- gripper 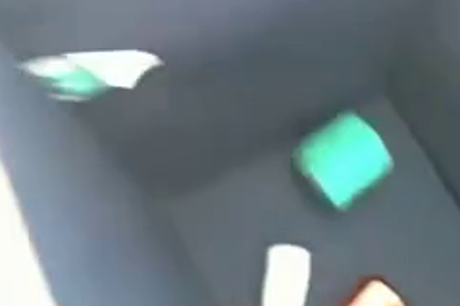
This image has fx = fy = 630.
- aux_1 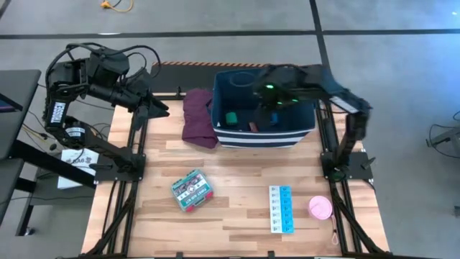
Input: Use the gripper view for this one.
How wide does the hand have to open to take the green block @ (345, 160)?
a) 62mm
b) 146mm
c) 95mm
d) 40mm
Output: a) 62mm
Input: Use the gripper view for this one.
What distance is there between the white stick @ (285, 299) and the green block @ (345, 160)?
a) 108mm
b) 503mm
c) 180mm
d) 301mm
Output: a) 108mm
